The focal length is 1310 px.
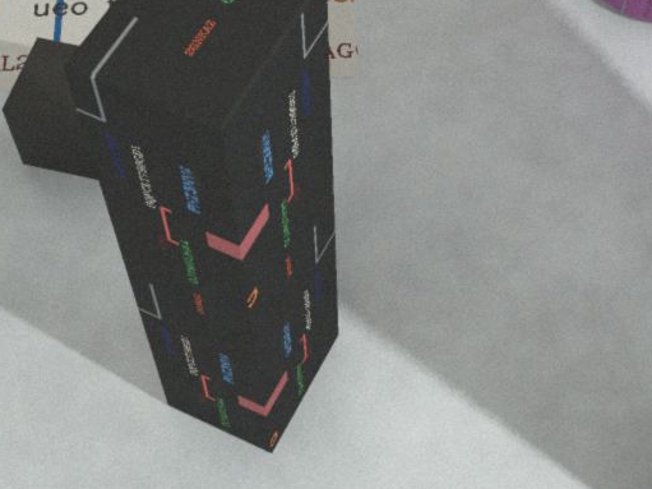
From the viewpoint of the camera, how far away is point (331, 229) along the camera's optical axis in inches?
14.61

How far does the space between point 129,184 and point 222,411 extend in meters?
0.117

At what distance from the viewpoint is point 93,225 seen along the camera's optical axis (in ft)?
1.500

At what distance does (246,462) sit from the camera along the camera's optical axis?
1.348ft

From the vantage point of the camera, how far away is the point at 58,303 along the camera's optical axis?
1.449ft

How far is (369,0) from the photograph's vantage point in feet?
1.663

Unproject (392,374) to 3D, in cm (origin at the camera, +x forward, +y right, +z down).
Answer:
(42.5, 2.2, 4.2)

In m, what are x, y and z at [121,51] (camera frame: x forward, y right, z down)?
(0.275, -0.042, -0.040)

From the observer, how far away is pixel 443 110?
47.9 cm

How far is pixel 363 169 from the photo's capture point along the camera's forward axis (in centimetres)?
46.7

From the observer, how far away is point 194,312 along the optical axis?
348 millimetres

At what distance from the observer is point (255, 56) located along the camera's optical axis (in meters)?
0.273

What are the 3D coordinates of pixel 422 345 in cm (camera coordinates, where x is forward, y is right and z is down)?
(43.0, 3.2, 3.3)

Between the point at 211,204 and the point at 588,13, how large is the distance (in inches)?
10.12

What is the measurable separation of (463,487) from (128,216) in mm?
149
